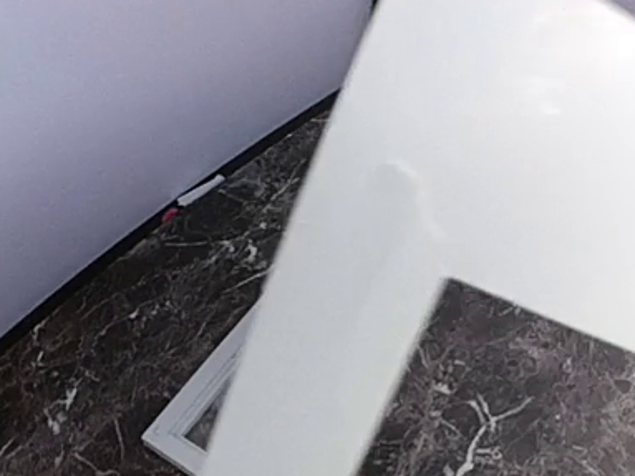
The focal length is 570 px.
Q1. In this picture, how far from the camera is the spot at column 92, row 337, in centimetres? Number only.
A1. 47

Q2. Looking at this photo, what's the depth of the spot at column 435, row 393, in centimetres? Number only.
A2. 44

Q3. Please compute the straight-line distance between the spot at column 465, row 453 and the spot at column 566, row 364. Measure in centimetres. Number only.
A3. 13

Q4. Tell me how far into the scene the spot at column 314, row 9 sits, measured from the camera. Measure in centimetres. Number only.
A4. 68

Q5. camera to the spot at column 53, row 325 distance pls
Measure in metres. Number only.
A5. 0.48

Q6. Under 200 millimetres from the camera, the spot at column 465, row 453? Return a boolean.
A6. false

